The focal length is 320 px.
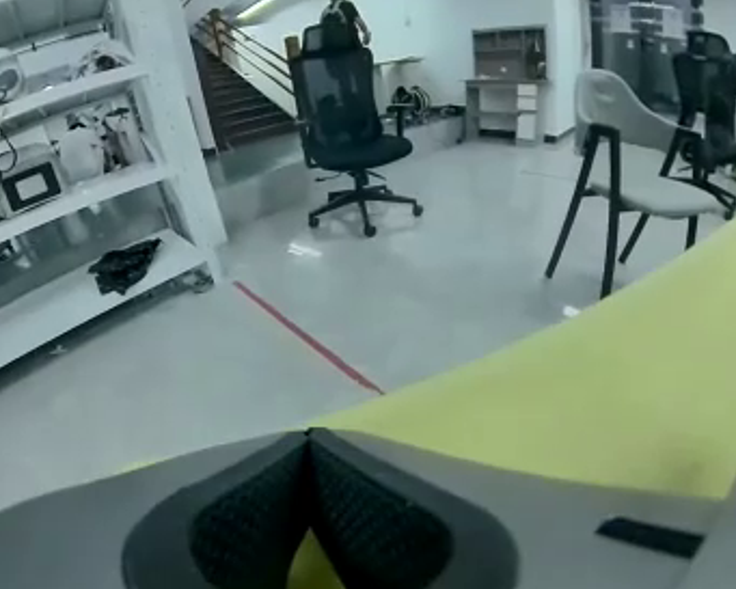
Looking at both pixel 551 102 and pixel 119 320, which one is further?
pixel 551 102

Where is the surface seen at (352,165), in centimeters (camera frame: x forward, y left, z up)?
(155.9, 6.3, 64.9)

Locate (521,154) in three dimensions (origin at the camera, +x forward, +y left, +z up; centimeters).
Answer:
(306.2, -158.4, 138.1)

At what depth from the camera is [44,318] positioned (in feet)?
3.275

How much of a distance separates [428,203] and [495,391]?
208.9 cm

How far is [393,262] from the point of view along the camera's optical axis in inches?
59.53

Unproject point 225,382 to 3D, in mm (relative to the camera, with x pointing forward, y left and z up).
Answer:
(970, 453, -295)

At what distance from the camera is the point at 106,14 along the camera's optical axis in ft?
3.016

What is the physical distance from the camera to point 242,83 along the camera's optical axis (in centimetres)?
439.4

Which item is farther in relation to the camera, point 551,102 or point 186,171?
point 551,102

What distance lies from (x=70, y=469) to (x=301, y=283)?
3.695 feet

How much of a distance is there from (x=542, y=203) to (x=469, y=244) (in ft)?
2.604

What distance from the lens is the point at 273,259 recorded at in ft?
5.348

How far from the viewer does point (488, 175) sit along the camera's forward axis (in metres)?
2.518

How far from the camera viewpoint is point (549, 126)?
3.323 metres

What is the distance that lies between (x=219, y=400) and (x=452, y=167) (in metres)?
2.694

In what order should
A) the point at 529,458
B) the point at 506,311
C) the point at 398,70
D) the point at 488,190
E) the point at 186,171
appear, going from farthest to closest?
the point at 398,70
the point at 488,190
the point at 186,171
the point at 506,311
the point at 529,458

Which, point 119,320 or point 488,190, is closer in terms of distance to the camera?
point 119,320

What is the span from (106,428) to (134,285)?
62.7 cm

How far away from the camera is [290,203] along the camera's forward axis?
7.552 feet

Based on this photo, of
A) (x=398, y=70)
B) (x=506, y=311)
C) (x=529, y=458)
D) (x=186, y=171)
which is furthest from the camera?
(x=398, y=70)

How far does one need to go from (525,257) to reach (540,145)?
2.731m

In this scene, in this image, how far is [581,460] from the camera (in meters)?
0.102
